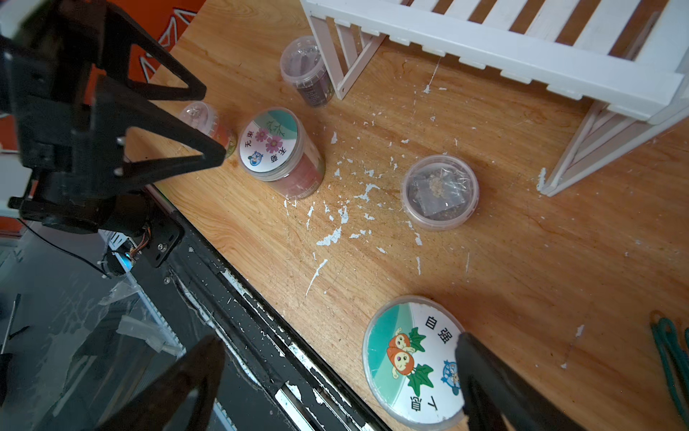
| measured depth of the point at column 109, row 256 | 43.0 centimeters |
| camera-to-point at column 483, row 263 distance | 25.9 centimeters |
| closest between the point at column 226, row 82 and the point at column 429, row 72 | the point at column 429, row 72 |
